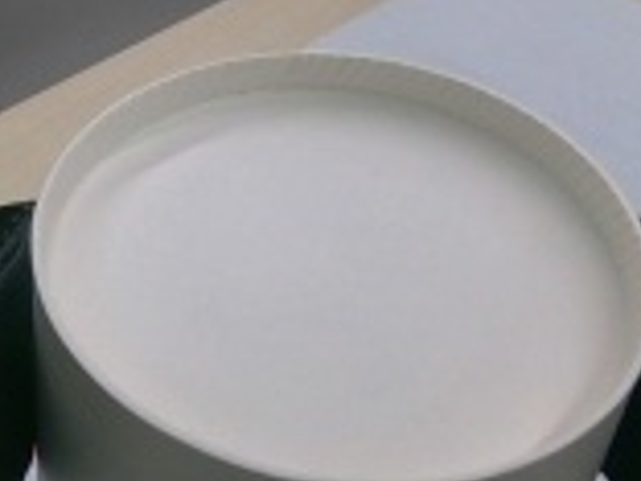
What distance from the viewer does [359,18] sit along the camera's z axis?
1.444 ft

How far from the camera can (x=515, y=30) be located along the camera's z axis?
0.447 m

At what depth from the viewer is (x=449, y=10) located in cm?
45.5

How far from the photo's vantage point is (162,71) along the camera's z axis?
16.29 inches

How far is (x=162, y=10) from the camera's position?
62.90 inches

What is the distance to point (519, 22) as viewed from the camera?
1.488 ft

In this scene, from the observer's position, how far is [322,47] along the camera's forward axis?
1.372ft
